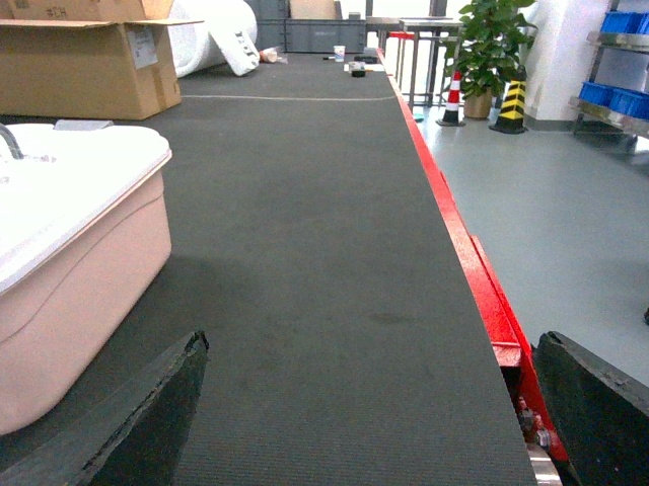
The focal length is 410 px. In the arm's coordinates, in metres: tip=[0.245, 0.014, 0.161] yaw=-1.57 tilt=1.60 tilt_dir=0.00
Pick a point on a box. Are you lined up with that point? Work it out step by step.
Box: pixel (81, 284)
Going straight down, the gripper lands: below the image
Offset right in the image ~ -0.212 m
Offset up in the image ~ 0.192 m
Image right, in the arm's axes = (cos(yaw), sin(yaw)) = (cos(-1.57), sin(-1.57)) = (0.001, -1.000)
Image up, in the arm's axes = (-sin(yaw), cos(yaw)) = (1.000, 0.001)
Move = offset right * image right + offset up * image up = -0.212 * (0.001, -1.000) + 0.192 * (1.000, 0.001) = (0.192, 0.212) m
New position = tip + move = (0.245, 0.014) + (0.192, 0.212) = (0.437, 0.226) m
Distance to move = sqrt(0.192**2 + 0.212**2) = 0.286 m
Lined up (within 0.02 m)? 0.286 >= 0.02, so no
